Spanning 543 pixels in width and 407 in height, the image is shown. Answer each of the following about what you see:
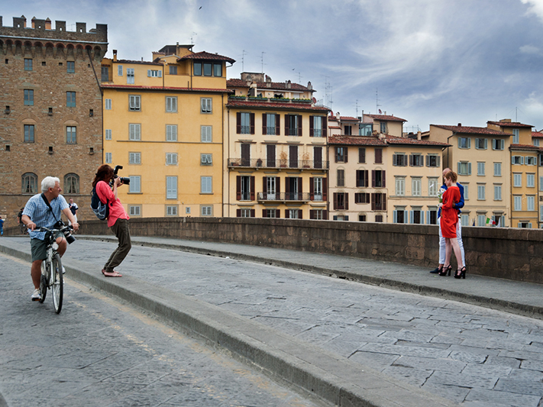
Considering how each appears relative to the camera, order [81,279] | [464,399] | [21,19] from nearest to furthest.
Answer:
[464,399], [81,279], [21,19]

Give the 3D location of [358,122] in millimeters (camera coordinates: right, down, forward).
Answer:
(10328, -9604, 67010)

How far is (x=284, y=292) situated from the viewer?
8077 mm

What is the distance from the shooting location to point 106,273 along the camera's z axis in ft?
29.3

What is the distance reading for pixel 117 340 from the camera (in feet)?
17.6

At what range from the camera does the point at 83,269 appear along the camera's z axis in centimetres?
987

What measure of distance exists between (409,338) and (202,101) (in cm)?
5142

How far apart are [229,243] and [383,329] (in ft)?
46.6

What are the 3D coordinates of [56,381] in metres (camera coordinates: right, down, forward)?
(-1.59, 1.32, 4.20)

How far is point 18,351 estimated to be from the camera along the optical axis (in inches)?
198

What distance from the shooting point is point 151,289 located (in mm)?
7687

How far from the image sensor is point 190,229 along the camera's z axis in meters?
23.2

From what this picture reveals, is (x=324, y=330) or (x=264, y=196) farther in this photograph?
(x=264, y=196)

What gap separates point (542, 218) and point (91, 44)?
54.0 metres

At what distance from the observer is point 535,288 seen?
8276 mm

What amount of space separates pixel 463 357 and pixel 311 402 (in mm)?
1562

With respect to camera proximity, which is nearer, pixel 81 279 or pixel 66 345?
pixel 66 345

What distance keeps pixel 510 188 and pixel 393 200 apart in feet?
53.1

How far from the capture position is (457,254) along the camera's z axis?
9.24 meters

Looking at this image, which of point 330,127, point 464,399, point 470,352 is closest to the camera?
point 464,399

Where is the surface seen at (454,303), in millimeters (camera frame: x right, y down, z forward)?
(2430, 1326, 7476)

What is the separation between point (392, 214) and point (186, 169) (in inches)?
889

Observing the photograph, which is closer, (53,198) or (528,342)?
(528,342)
